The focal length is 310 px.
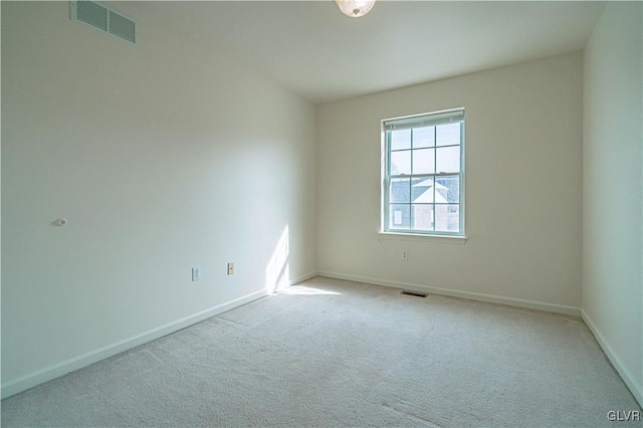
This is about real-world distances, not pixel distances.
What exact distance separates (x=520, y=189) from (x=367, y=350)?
233 centimetres

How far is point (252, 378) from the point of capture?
194 centimetres

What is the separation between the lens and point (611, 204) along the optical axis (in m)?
2.19

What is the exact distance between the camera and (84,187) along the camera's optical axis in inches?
81.4

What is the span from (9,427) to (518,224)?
13.4 feet

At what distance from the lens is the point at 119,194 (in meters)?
2.25

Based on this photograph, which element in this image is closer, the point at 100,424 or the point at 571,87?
the point at 100,424

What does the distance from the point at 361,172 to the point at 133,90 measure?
2.76 m

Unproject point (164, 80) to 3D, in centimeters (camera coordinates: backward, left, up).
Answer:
(-254, 130, 110)

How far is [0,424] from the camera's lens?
151 cm

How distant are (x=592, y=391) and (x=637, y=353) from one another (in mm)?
328

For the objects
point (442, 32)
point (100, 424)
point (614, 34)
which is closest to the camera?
point (100, 424)

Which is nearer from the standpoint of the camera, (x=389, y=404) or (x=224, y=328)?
(x=389, y=404)

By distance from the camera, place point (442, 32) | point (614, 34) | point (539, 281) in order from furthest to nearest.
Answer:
point (539, 281)
point (442, 32)
point (614, 34)

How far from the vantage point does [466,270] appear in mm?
3529

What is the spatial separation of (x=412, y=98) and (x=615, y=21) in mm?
1927

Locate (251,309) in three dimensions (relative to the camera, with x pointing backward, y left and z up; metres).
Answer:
(-3.17, 0.72, -0.98)

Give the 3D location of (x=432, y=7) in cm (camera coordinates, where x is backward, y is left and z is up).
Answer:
(-229, -82, 153)

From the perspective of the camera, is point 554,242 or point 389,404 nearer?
point 389,404

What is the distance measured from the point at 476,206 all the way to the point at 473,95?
1233 millimetres

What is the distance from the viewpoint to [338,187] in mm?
4430

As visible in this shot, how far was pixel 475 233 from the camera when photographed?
347cm

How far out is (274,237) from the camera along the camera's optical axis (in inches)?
150
